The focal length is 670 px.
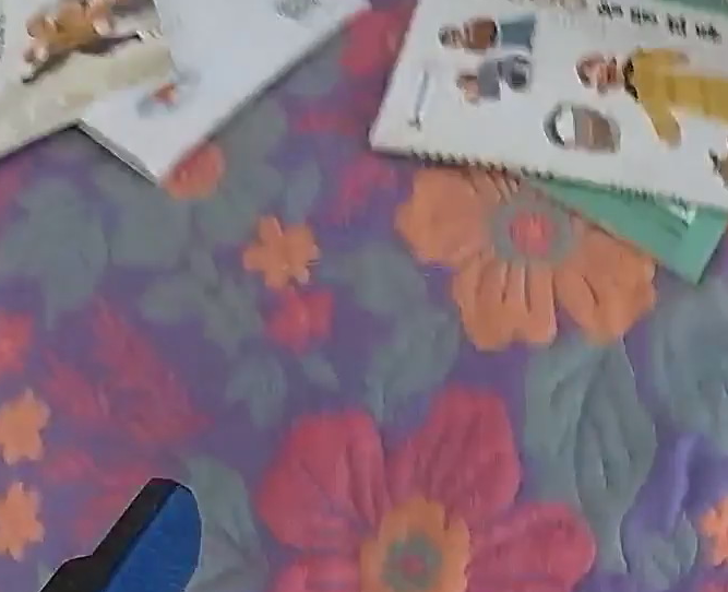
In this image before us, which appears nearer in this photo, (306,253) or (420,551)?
(420,551)

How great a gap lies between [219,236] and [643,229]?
193 mm

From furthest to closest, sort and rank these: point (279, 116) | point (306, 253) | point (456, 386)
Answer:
point (279, 116), point (306, 253), point (456, 386)

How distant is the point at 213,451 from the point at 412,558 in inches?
3.23

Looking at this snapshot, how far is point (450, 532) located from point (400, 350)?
0.245ft

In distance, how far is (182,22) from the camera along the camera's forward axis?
0.40 m

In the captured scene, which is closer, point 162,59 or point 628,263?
point 628,263

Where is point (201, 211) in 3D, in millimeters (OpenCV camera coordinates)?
(-77, -39, 309)

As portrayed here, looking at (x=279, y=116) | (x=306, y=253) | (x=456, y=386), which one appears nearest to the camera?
(x=456, y=386)

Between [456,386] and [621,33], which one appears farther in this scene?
[621,33]

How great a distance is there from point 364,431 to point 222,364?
0.209 feet

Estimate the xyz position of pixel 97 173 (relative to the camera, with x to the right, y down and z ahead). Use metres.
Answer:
(-0.140, -0.063, 0.329)

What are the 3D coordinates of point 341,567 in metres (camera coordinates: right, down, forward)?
(-0.010, 0.091, 0.215)

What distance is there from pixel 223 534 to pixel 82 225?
6.63 inches

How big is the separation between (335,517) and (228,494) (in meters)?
0.04

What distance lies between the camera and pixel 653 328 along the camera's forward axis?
0.26 metres

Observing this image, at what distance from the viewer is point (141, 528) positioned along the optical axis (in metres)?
0.09

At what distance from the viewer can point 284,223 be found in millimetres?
302

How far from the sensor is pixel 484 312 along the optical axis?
10.61 inches

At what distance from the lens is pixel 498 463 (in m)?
0.23

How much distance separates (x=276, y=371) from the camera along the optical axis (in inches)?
10.21

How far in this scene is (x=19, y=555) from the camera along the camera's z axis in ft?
0.72

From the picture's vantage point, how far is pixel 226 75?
359 millimetres
